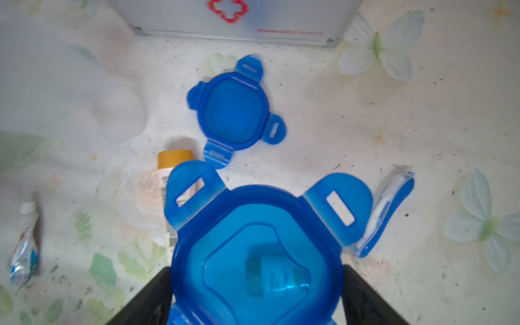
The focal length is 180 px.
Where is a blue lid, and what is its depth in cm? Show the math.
Position in the image: (230, 103)
Endpoints: (200, 125), (267, 99)
Apparent span = sqrt((267 - 200)^2 + (125 - 99)^2) = 72 px
Actual span: about 8.7 cm
Distance = focal length * actual span / apparent span = 180 * 8.7 / 72 = 21.7 cm
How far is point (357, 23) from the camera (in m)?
0.227
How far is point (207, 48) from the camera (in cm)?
23.3
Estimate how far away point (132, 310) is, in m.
0.066
